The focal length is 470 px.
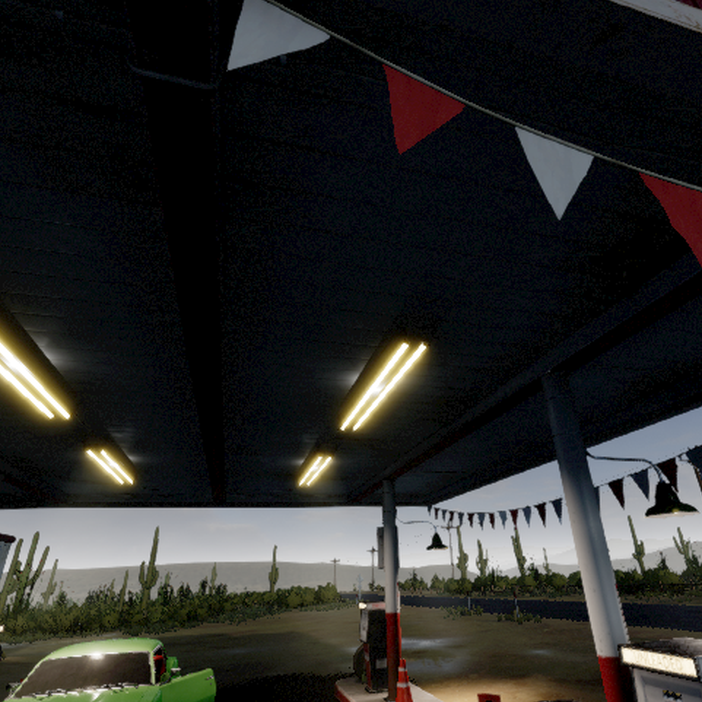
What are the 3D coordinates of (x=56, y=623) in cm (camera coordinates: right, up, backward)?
(-2070, -1922, -3626)

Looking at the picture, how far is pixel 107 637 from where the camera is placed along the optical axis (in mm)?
33695

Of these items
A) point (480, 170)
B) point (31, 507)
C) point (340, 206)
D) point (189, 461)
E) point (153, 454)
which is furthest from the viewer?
point (31, 507)

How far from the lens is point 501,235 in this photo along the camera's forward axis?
3.13m

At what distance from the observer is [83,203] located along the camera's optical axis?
9.56 ft

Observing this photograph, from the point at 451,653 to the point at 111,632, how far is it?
34.0 metres

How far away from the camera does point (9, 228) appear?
314 cm

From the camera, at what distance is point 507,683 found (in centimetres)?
1002

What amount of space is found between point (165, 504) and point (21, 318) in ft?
31.7

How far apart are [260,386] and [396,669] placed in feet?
21.9

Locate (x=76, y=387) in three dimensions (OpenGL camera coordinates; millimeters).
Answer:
(-3136, -399, -5718)

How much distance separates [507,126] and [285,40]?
4.49ft

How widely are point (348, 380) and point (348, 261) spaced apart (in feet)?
7.80

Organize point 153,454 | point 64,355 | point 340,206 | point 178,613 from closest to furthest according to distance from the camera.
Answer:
point 340,206
point 64,355
point 153,454
point 178,613

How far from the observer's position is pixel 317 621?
1246 inches

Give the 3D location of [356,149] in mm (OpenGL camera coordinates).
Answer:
(38, 1099, -2484)

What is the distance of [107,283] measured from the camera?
3719 millimetres

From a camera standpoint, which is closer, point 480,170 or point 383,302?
point 480,170

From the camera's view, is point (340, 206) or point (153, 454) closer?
point (340, 206)

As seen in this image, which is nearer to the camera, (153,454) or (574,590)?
(153,454)

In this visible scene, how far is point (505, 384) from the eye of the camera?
5657mm

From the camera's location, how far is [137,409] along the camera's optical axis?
21.2 feet

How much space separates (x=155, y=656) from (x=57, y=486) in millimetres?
4539
